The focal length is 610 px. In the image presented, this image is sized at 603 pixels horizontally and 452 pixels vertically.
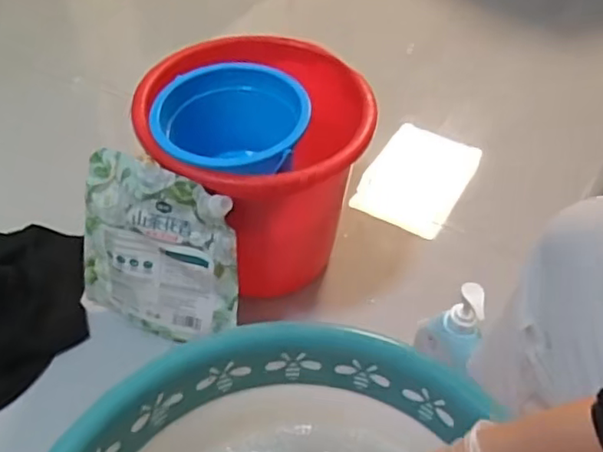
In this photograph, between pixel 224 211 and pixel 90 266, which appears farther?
pixel 90 266

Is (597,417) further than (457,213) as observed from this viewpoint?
No

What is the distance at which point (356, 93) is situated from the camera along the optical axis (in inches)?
40.65

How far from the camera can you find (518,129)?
5.253 feet

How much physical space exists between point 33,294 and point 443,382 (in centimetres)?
67.9

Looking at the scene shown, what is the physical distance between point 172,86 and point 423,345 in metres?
0.49

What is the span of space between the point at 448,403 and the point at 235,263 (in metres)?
0.39

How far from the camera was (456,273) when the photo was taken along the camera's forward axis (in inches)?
37.52

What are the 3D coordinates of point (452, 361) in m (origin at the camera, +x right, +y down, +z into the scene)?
(0.195, 0.175, 0.792)

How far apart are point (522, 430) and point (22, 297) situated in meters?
0.76

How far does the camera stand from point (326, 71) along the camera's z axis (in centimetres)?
96.6

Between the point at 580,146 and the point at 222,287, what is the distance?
117.8cm

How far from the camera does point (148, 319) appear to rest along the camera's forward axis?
89.5 cm

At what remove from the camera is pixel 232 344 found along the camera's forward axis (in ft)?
1.58

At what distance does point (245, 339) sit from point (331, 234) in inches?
16.78

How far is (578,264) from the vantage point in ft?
1.72

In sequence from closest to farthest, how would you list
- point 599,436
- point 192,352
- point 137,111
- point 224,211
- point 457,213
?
point 599,436, point 192,352, point 224,211, point 137,111, point 457,213

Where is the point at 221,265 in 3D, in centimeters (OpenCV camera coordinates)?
(-10.5, 5.2, 80.1)

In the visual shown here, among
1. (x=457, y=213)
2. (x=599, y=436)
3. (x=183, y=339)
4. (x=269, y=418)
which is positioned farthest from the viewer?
(x=457, y=213)

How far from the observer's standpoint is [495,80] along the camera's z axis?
1.89m

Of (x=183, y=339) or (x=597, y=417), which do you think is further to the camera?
(x=183, y=339)

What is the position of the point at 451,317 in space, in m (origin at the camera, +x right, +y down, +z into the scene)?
(0.190, 0.116, 0.776)

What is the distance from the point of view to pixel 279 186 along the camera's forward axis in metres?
0.74
